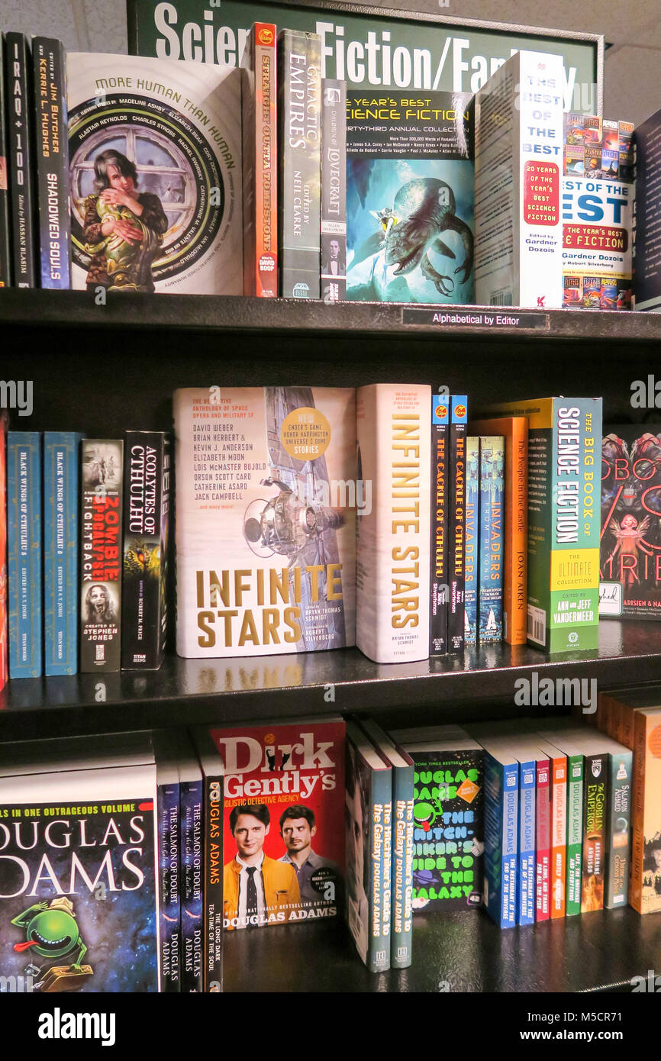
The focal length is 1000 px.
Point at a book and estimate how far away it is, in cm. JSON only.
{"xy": [394, 521], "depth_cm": 88.0}
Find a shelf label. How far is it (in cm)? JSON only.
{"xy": [475, 318], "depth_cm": 83.8}
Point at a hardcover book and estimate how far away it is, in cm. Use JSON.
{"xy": [266, 520], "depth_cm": 91.2}
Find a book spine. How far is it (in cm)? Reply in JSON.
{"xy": [259, 162], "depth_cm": 80.6}
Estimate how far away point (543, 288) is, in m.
0.882
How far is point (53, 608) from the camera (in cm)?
84.1
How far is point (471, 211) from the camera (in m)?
0.941
